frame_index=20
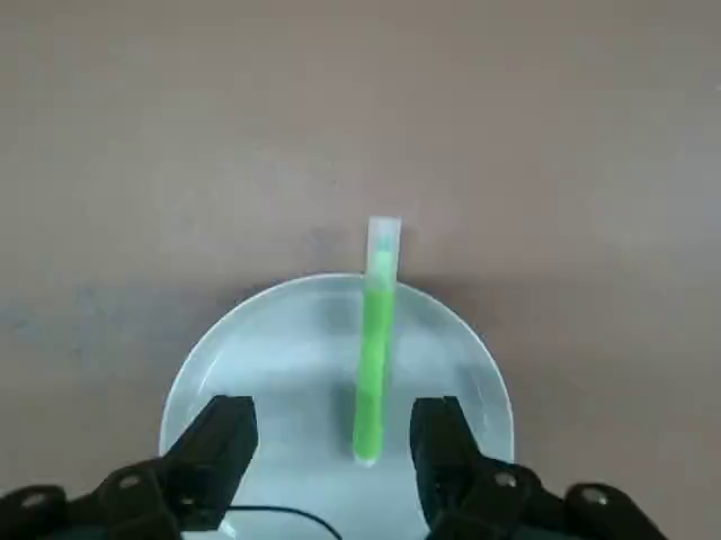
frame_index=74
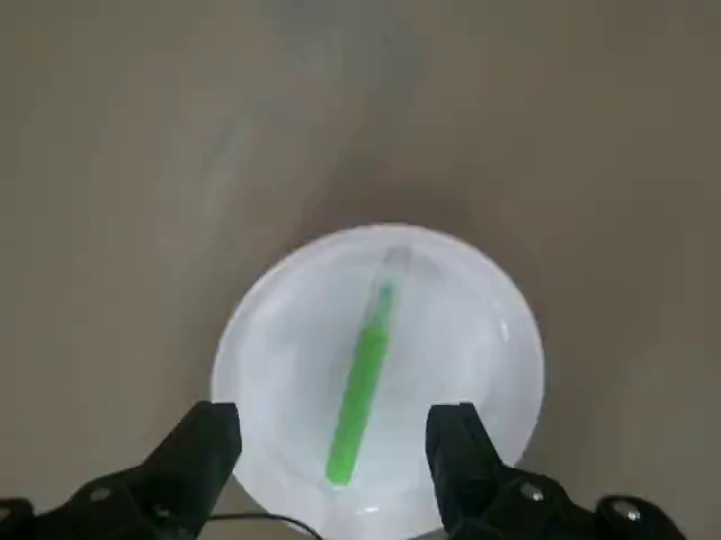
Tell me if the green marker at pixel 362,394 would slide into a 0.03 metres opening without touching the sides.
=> yes
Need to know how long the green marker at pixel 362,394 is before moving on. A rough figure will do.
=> 0.12 metres or so.
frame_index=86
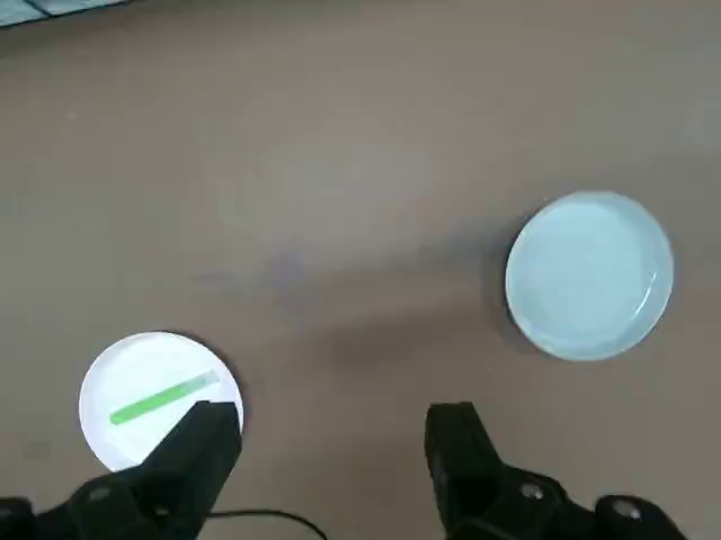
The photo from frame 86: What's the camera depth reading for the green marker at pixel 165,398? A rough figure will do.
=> The green marker at pixel 165,398 sits about 0.50 metres away.
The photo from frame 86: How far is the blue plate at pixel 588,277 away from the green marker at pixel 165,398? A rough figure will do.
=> It's about 0.50 metres.
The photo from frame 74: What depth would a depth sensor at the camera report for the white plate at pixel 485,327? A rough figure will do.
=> It's roughly 0.25 metres from the lens.
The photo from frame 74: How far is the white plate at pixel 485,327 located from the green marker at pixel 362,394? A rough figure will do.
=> Somewhere around 0.08 metres.
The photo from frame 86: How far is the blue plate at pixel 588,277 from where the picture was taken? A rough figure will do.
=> I'd say 0.48 metres.
